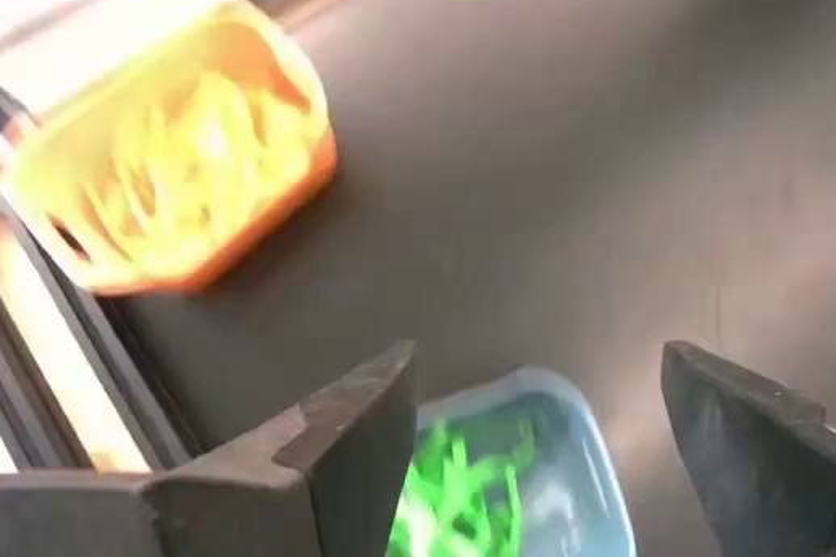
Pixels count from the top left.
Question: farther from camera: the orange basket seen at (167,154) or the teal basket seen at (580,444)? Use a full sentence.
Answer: Of the orange basket seen at (167,154) and the teal basket seen at (580,444), the one farther from the camera is the orange basket.

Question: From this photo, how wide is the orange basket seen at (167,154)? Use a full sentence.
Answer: The orange basket seen at (167,154) measures 6.4 inches across.

